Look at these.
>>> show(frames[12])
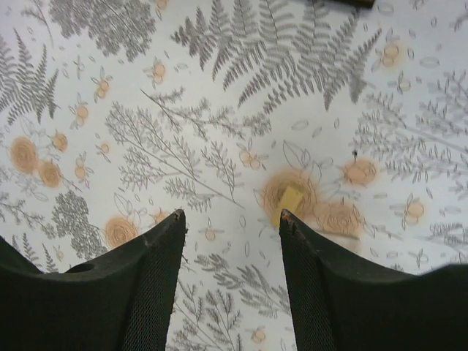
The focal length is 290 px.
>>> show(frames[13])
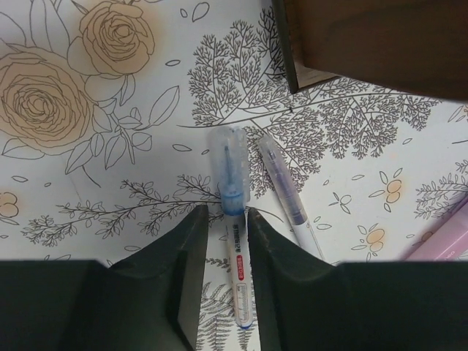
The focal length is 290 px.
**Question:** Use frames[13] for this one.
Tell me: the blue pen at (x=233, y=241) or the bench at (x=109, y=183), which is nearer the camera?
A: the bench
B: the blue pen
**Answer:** A: the bench

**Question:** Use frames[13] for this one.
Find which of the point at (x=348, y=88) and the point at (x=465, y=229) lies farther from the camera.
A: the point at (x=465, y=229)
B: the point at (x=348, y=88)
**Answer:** A: the point at (x=465, y=229)

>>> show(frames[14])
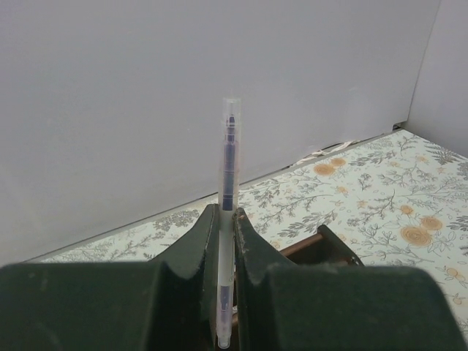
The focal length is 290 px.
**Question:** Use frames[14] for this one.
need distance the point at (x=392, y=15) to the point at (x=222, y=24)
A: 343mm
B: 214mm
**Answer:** A: 343mm

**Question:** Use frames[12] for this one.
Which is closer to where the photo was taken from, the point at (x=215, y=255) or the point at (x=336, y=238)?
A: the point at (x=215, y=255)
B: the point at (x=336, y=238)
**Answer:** B: the point at (x=336, y=238)

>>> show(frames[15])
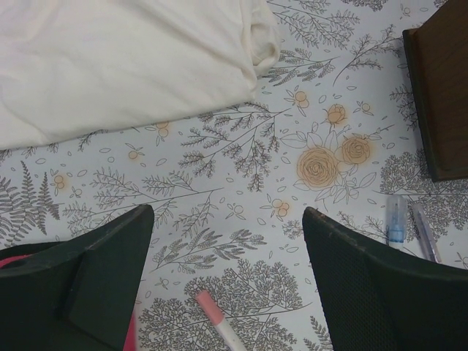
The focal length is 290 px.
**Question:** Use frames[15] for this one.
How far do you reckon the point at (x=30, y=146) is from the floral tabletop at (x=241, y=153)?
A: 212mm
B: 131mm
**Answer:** A: 212mm

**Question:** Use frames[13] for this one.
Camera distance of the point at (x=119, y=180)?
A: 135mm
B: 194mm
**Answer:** A: 135mm

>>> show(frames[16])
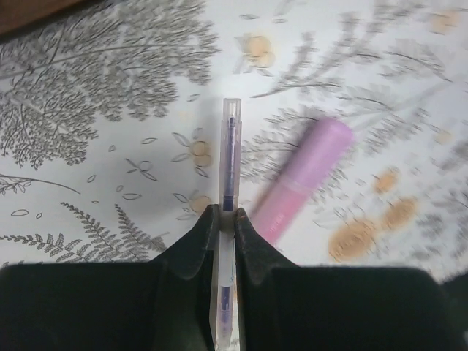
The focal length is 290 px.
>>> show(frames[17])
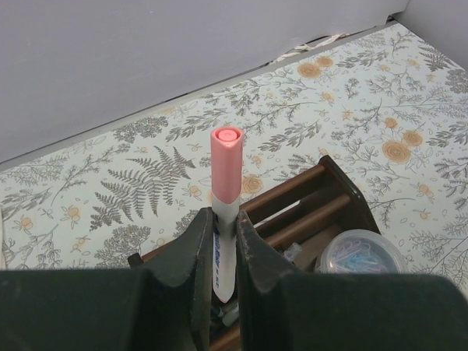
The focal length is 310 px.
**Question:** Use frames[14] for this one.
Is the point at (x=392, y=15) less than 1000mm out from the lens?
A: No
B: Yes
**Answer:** B: Yes

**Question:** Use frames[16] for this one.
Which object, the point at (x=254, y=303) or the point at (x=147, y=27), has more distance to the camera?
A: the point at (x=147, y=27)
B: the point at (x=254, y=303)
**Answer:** A: the point at (x=147, y=27)

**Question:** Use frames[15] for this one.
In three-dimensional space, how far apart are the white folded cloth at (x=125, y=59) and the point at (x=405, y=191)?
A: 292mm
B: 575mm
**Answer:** A: 292mm

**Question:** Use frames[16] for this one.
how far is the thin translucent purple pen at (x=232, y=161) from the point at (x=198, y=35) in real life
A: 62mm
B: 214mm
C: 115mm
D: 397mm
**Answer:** A: 62mm

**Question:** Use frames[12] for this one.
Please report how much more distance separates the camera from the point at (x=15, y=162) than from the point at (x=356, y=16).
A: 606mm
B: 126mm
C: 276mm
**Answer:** B: 126mm

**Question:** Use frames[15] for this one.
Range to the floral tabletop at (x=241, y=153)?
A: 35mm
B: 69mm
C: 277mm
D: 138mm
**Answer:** C: 277mm

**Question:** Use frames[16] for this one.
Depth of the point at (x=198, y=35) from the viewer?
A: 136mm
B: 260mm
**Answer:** A: 136mm

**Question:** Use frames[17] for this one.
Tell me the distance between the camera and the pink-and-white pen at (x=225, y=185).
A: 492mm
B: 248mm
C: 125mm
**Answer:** C: 125mm

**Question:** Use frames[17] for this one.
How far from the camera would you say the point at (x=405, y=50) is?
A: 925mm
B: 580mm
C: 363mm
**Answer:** B: 580mm

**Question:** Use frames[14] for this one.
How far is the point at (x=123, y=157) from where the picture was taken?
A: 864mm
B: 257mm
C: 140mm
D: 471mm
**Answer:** D: 471mm

